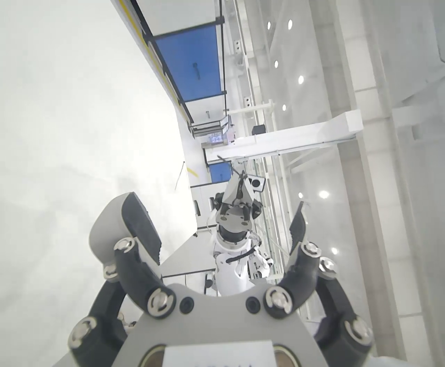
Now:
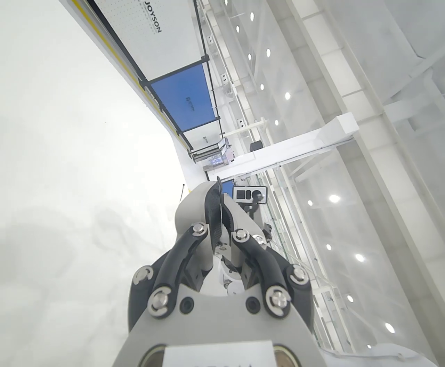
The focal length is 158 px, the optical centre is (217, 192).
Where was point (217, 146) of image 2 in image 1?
[219, 123]
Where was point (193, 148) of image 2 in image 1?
[193, 122]
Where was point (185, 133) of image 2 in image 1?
[187, 104]
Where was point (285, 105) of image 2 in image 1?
[296, 89]
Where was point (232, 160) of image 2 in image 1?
[232, 141]
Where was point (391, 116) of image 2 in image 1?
[397, 120]
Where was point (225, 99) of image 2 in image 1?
[235, 71]
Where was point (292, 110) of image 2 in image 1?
[303, 96]
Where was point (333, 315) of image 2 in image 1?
hidden
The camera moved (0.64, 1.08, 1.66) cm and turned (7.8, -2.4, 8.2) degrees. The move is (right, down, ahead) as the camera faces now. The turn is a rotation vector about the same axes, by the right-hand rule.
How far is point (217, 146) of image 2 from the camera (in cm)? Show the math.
In image 1: (219, 123)
Lens distortion: small
Without the rotation = (219, 123) rotated by (-7.8, 2.4, -8.2) degrees = (217, 147)
Parallax in y = 147 - 146 = 1 px, too small to triangulate
Depth: about 396.8 cm
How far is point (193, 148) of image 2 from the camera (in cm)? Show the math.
In image 1: (193, 122)
Lens distortion: small
Without the rotation = (193, 122) rotated by (-7.8, 2.4, -8.2) degrees = (193, 150)
Parallax in y = 150 - 148 = 2 px, too small to triangulate
Depth: about 402.4 cm
